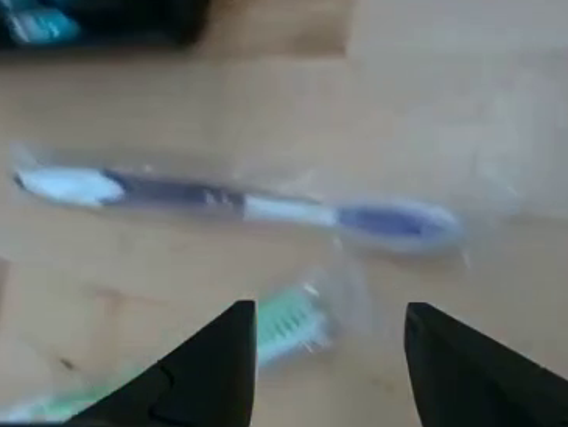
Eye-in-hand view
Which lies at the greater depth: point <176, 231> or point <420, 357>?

Point <176, 231> is the farther one.

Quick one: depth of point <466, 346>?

Maybe 81mm.

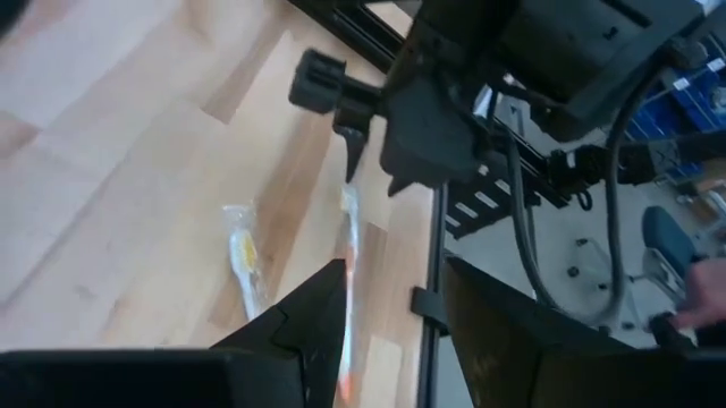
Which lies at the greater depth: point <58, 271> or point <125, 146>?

Point <125, 146> is the farther one.

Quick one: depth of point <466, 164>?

Maybe 220mm.

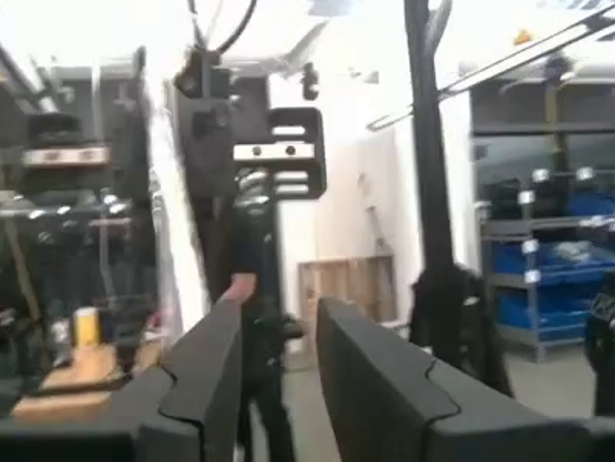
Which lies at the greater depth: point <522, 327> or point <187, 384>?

Point <522, 327> is the farther one.

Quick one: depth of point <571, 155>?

Maybe 5592mm.

